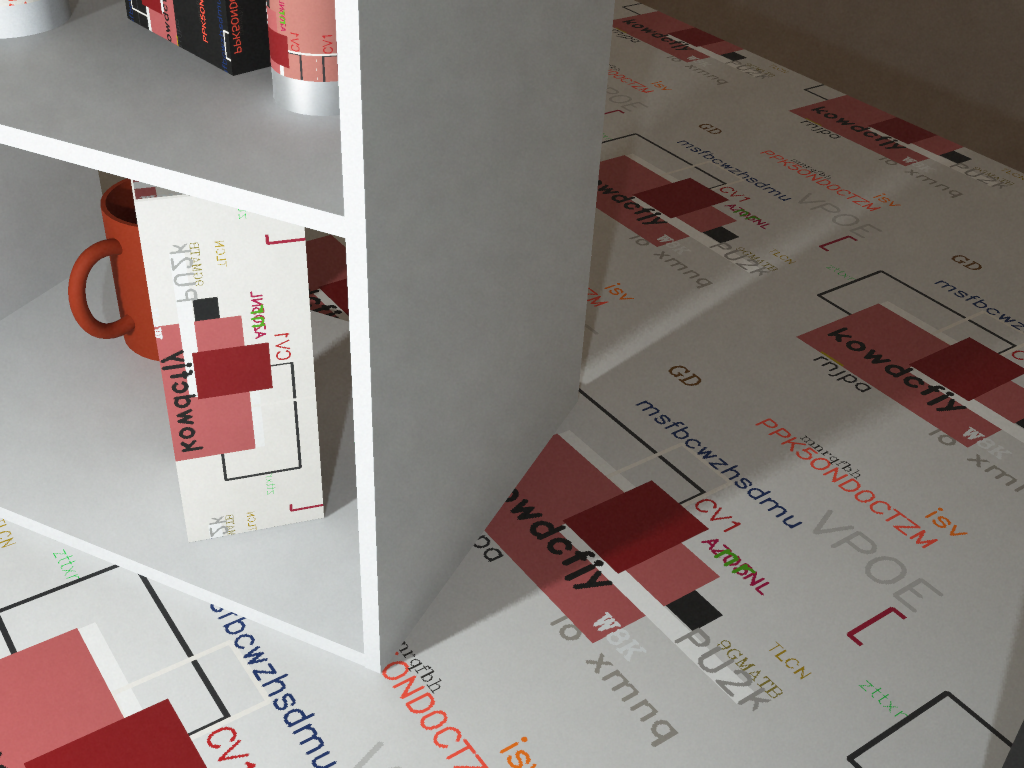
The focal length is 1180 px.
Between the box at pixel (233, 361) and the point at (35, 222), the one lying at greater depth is the point at (35, 222).
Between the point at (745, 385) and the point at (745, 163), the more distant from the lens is the point at (745, 163).
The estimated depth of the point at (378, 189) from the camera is 16.8 in.
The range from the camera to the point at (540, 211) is 23.2 in.
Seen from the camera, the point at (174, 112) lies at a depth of 19.6 in.
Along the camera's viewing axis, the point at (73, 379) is 28.9 in out.
